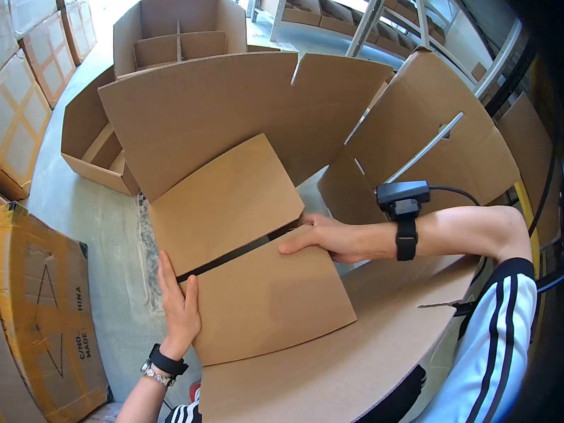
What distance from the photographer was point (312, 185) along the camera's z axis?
0.728m

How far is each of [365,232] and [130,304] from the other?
574 millimetres

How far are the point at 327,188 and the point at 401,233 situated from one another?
0.483 m

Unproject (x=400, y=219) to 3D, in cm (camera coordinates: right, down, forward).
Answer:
(13.9, 0.9, 22.6)

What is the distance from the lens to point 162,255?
0.310 metres

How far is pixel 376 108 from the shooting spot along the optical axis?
42.5 centimetres

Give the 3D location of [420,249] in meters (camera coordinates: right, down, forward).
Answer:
(0.163, 0.044, 0.211)

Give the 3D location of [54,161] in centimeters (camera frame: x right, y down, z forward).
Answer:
(-90.0, -20.3, 48.5)

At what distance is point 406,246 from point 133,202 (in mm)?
680

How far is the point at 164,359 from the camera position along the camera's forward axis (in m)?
0.225

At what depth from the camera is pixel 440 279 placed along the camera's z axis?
0.699 ft

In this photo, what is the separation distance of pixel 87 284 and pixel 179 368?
1.386 ft

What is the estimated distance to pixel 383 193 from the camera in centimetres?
24.3

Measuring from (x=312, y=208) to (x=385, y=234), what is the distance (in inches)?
18.45

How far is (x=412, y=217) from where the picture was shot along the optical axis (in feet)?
0.715

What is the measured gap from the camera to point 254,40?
3.923ft

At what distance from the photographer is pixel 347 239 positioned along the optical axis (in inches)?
9.70
